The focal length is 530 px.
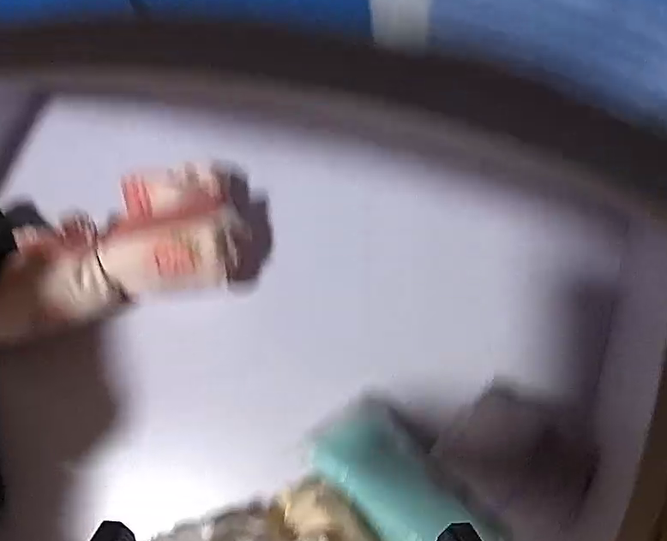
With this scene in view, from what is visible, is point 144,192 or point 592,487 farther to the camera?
point 144,192

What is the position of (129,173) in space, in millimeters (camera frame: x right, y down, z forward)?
(-135, -70, 334)

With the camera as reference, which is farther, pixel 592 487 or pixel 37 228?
pixel 37 228

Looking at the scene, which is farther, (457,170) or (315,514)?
(457,170)

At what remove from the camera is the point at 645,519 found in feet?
0.60

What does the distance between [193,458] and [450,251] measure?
191 mm

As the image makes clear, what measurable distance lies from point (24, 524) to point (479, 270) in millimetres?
325

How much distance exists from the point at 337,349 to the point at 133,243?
135 millimetres

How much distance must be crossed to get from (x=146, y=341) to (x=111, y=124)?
166 mm

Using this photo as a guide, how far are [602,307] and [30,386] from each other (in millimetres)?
363

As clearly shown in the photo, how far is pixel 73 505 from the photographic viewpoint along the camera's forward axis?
26.7 cm

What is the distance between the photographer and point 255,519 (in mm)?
249

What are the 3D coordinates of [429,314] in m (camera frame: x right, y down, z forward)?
(0.055, 0.024, 0.295)

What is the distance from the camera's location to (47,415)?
28.5 cm

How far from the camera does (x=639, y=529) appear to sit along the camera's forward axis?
0.600ft

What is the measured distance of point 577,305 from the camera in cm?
29.4

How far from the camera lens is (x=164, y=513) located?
264 millimetres

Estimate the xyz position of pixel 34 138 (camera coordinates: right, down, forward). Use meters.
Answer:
(-0.219, -0.111, 0.345)

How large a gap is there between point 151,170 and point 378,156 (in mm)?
147

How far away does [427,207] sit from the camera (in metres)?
0.32

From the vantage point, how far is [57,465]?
0.901 ft
